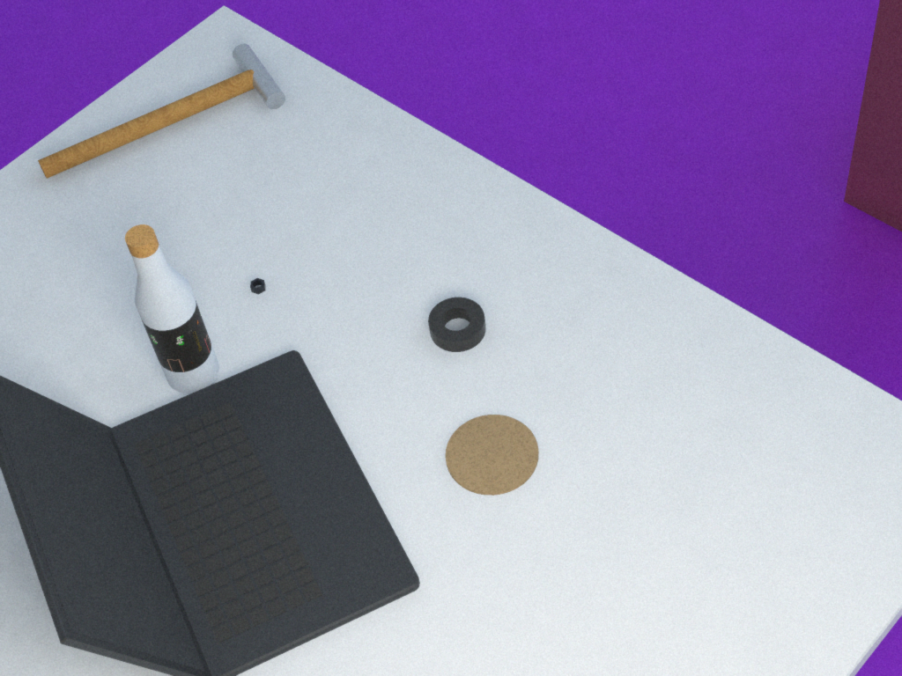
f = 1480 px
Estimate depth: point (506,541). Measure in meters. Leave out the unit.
1.49

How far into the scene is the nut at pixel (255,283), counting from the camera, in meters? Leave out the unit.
1.72

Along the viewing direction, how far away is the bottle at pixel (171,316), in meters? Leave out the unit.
1.53

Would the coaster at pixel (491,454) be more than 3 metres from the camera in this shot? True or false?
false

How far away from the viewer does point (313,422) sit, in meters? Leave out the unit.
1.58

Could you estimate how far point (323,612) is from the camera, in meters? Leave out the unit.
1.44

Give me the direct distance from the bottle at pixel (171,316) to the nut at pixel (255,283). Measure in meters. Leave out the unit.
0.20

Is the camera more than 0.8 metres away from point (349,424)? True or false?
true

